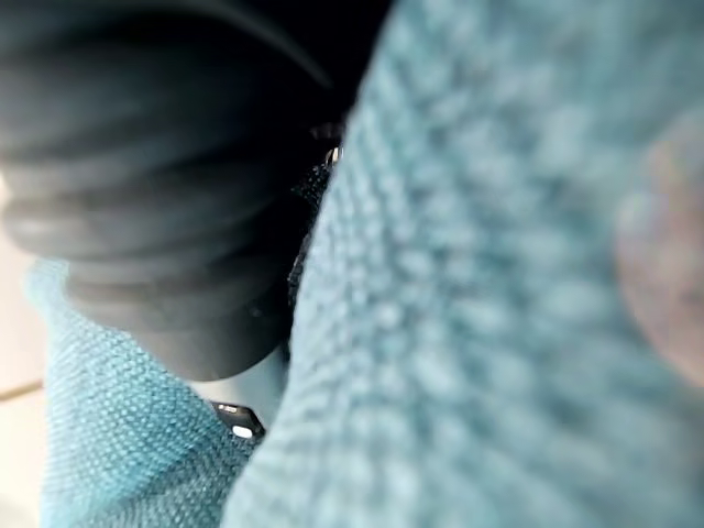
(1) Report the depth value at the surface at (77,76). Roughly is fine. Write numbers in words.
Solution: nine centimetres
(2) Please determine how far apart the surface at (77,76) and the surface at (611,226) are. Roughly is fine. Write numbers in words.
Solution: thirteen centimetres
(3) Checking: how far is the surface at (534,113) from my camera right now? Roughly is fine. Write numbers in words.
Solution: three centimetres
(4) How much distance separates the camera from the surface at (262,173)? Roughly is fine. Write numbers in words.
Solution: seven centimetres
(5) Tell me if the surface at (573,101) is nearer to the camera than 2.3 centimetres. Write 1 for yes and 0 for no.
Solution: 0
(6) Could you tell me how far apart the surface at (573,101) and the surface at (385,316) really are? Roughly is fine. Write numbers in words.
Solution: five centimetres
(7) How distant is the surface at (262,173) from the surface at (534,113)? Roughly is fine. Write numbers in words.
Solution: five centimetres
